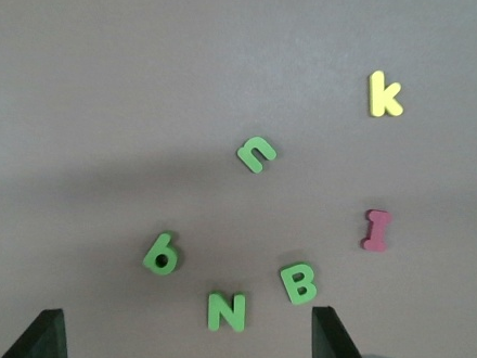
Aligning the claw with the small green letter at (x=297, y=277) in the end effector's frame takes 3.0 in right and 2.1 in down.
